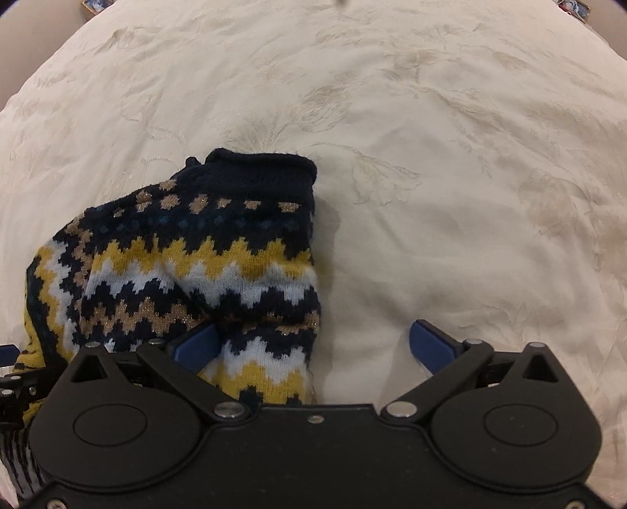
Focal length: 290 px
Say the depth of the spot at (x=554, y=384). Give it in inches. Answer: Around 2.0 in.
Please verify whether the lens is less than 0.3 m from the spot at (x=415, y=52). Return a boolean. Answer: True
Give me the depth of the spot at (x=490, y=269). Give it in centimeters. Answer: Roughly 12.9 cm.
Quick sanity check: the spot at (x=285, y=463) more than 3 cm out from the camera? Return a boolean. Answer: True
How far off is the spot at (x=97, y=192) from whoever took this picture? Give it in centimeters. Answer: It's about 17.4 cm away.
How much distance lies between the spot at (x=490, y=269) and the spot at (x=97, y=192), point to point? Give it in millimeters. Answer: approx 262 mm
